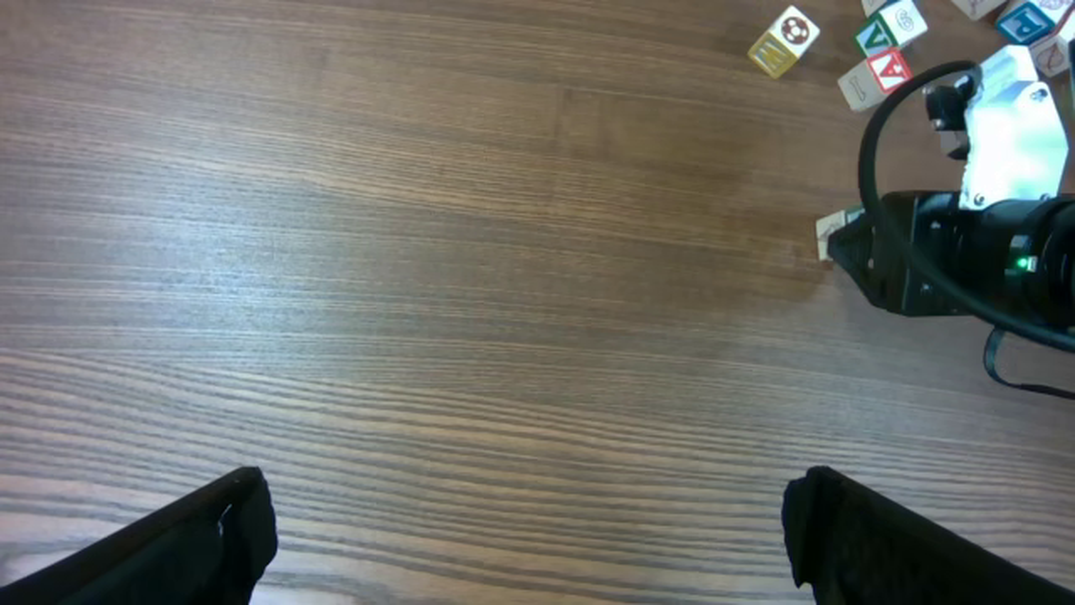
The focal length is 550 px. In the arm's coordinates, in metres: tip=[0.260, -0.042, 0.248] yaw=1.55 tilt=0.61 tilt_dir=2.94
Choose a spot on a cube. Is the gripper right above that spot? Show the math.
Cube: at (879, 74)
Spot straight below the gripper: (484, 413)
Error right in the image ≈ 0.276 m
Error up in the image ≈ 0.244 m
Image right, in the arm's axes = (cos(yaw), sin(yaw)) = (cos(1.55), sin(1.55)) = (0.021, 1.000)
Image up, in the arm's axes = (-sin(yaw), cos(yaw)) = (-1.000, 0.021)
Move = error right * image right + error up * image up = 0.276 * (0.021, 1.000) + 0.244 * (-1.000, 0.021) = (-0.238, 0.281) m
New position = tip + move = (0.260, -0.042) + (-0.238, 0.281) = (0.022, 0.239) m
Length of the move = sqrt((-0.238)^2 + 0.281^2) = 0.368 m
Lined up (within 0.02 m)? 0.368 >= 0.02, so no
